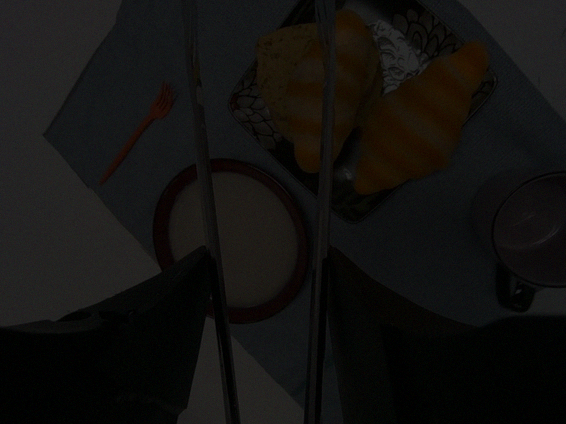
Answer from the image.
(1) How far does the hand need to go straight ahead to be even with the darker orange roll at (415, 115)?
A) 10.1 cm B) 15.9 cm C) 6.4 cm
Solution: B
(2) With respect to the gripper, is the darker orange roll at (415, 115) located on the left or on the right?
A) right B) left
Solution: A
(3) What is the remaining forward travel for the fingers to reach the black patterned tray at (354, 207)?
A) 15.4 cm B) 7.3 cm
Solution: A
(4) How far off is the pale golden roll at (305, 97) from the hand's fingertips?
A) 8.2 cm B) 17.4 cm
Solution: B
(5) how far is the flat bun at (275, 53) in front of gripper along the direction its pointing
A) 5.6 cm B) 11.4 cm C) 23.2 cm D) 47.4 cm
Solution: C
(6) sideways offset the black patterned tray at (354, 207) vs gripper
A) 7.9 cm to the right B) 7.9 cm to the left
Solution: A
